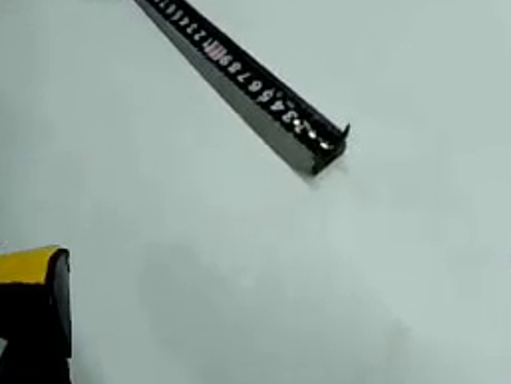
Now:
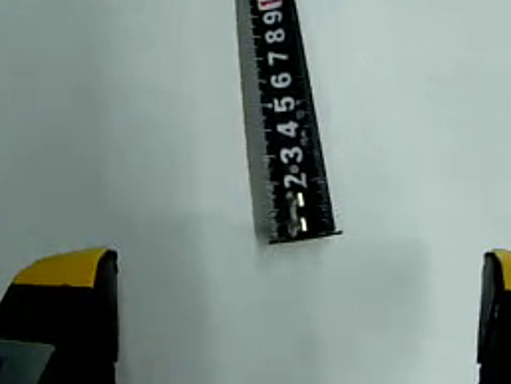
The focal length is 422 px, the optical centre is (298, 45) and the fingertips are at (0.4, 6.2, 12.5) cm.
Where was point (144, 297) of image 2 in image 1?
[228, 279]
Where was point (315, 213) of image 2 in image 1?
[327, 134]
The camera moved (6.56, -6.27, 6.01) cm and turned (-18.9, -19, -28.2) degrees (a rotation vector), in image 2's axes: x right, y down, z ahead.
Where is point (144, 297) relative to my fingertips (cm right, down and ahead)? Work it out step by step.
Match in image 1: (228, 279)
Lens distortion: too large to triangulate
Estimated depth ≈ 13.5 cm
Right of the camera ≈ -6.0 cm
Down from the camera ≈ 9.8 cm
Offset = (right, down, depth) − fingertips = (-6.0, 9.8, 13.5) − (0.4, 6.2, 12.5) = (-6.4, 3.6, 1.0) cm
Would the fingertips close on that exact spot? no
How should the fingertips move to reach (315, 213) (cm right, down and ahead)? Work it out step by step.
Match in image 1: (327, 134)
Lens distortion: small
Corrected for the turn = (327, 134) rotated by (18.9, 19, 28.2) degrees = (455, 38)
Parallax in y = 38 − 213 = -175 px
Pixels from centre = 38 − 45 = -7 px
Depth = (focal length × move down − pixels from centre × move ahead) / parallax = (422 × (-6.27) − (-7) × 6.01) / (-175) = (-2645.94 − (-42.07)) / (-175) = -2603.87 / (-175) = 14.9 cm
Right of the camera ≈ 0.6 cm
Down from the camera ≈ 6.3 cm
Offset = (right, down, depth) − fingertips = (0.6, 6.3, 14.9) − (0.4, 6.2, 12.5) = (0.2, 0.1, 2.4) cm
Would the fingertips close on that exact spot? no
